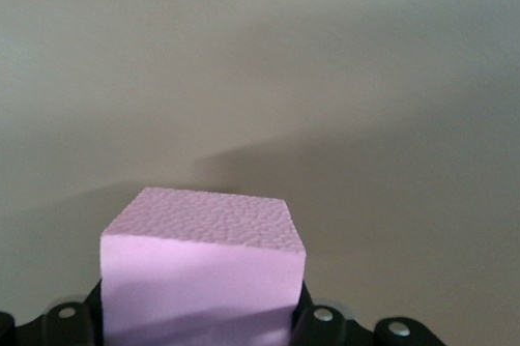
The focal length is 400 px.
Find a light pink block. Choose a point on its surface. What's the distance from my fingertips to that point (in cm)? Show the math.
Where the fingertips would meet: at (205, 287), depth ~ 16.4 cm
Light pink block: at (203, 266), depth ~ 11.0 cm
Forward = object depth - fingertip depth = 11.0 - 16.4 = -5.4 cm
Right of the fingertips ~ 0.3 cm
Down from the fingertips ~ -2.6 cm
Distance = sqrt(forward**2 + right**2 + down**2) = sqrt((-5.4)**2 + 0.3**2 + (-2.6)**2) = 6.0 cm
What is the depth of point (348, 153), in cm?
22.0
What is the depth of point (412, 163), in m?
0.22
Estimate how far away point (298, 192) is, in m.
0.22
